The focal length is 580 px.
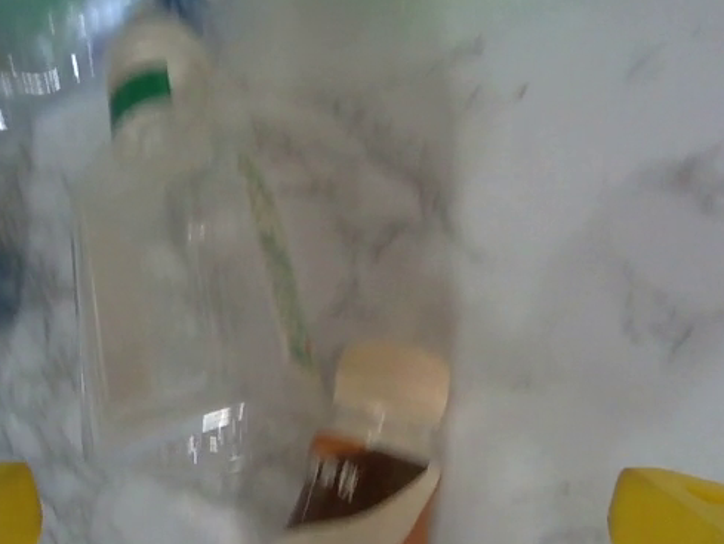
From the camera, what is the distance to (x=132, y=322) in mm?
153

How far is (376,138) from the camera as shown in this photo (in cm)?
21.4

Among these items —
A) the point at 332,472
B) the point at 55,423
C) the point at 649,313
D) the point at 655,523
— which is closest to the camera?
the point at 655,523

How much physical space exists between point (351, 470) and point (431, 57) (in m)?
0.148

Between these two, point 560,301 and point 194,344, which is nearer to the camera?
point 194,344

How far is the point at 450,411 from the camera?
0.182 metres

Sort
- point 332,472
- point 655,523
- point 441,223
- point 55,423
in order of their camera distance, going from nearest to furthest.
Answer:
point 655,523, point 332,472, point 441,223, point 55,423

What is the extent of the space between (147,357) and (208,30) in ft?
0.538

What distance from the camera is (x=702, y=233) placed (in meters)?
0.176

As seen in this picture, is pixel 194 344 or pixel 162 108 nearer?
pixel 194 344

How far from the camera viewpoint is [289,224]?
214mm

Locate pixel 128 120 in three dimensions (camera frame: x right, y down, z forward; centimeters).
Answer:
(-8.0, -5.2, 19.4)

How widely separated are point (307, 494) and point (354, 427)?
2.1 cm

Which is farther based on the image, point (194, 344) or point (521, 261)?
point (521, 261)

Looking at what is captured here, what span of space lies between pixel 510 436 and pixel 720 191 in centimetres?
9.5

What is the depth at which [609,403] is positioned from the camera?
0.171 meters

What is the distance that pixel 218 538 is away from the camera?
19.1 centimetres

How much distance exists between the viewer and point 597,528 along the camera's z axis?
0.164 meters

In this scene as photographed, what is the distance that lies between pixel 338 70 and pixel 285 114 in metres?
0.027

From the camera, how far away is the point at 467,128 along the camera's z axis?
0.672 ft

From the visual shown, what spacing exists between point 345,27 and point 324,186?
6.7 cm

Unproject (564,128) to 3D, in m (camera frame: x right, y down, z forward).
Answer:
(0.066, -0.047, 0.195)

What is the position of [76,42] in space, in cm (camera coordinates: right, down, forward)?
(-13.3, -10.7, 26.1)
